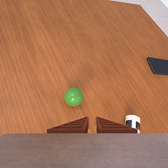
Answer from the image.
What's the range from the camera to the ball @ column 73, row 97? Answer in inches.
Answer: 9.0 in
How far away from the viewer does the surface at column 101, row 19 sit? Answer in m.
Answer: 0.464 m
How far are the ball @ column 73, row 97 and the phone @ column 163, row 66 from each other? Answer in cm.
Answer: 39.5 cm
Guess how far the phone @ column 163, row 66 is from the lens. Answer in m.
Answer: 0.429 m
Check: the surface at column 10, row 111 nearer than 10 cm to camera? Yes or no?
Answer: no
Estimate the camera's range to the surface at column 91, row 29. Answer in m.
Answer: 0.414 m
